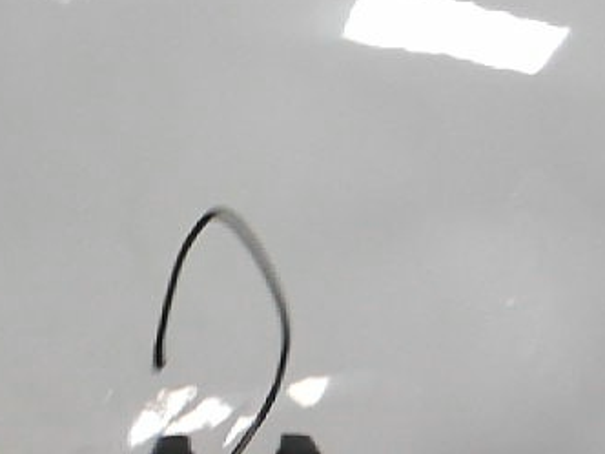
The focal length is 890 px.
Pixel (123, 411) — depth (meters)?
0.241
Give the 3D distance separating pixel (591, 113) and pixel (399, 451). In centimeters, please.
20.3
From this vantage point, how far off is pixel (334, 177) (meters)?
0.307
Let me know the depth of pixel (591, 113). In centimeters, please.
43.5
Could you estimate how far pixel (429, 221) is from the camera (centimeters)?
34.2
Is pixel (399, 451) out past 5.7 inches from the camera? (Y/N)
Y
